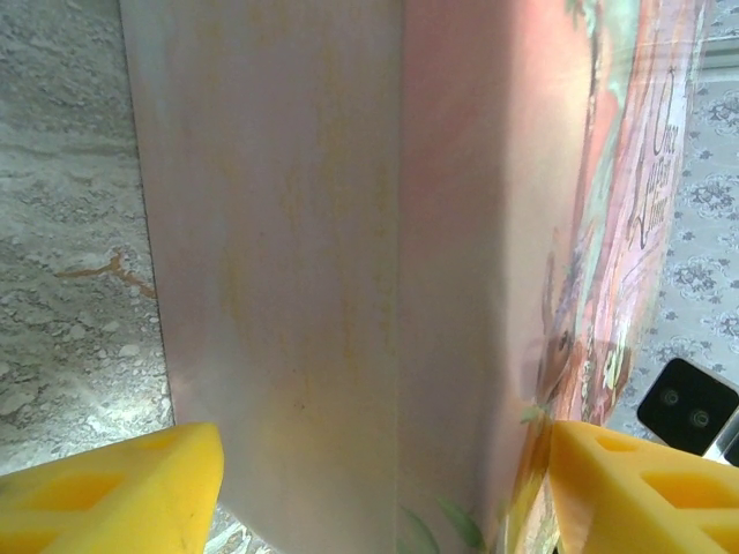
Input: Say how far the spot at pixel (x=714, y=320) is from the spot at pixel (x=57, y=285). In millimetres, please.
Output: Just about 749 mm.
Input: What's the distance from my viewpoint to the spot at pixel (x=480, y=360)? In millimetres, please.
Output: It's 54 mm away.
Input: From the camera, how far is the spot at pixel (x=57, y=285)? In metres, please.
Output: 0.091 m.
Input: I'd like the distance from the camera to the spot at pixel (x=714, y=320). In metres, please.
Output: About 0.616 m from the camera.
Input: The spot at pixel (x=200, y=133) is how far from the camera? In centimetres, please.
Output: The camera is 7.8 cm from the spot at pixel (x=200, y=133).
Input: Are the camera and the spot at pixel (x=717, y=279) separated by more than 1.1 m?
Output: no
